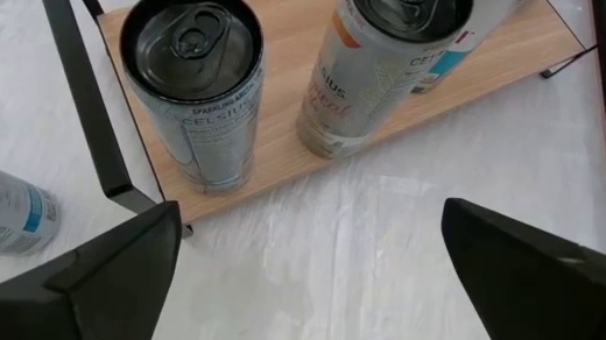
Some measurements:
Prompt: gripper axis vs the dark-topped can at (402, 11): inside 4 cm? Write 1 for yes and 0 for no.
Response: 0

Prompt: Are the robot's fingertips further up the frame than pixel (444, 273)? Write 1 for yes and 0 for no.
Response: 1.

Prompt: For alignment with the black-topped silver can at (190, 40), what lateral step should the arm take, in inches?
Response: Just about 1.7 in left.

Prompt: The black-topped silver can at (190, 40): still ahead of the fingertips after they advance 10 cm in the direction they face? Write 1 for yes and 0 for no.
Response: 0

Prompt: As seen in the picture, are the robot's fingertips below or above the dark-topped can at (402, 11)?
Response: The robot's fingertips appear below the dark-topped can at (402, 11) in the picture.

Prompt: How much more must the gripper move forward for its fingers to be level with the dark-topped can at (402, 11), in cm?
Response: About 7.6 cm along the axis.

